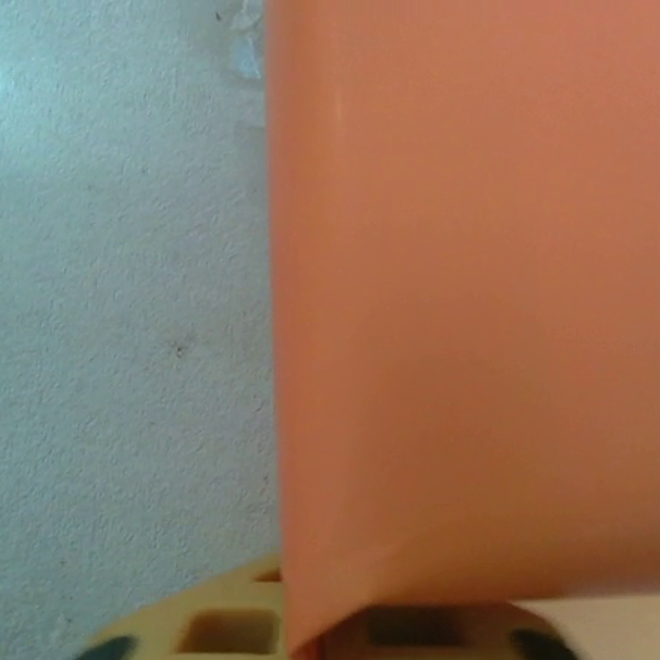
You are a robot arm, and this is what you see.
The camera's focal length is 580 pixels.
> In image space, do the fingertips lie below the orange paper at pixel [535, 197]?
Yes.
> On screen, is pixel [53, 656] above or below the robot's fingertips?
Pixel [53, 656] appears below the robot's fingertips in the picture.
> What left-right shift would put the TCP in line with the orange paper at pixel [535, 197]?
Roughly 22 millimetres to the right.
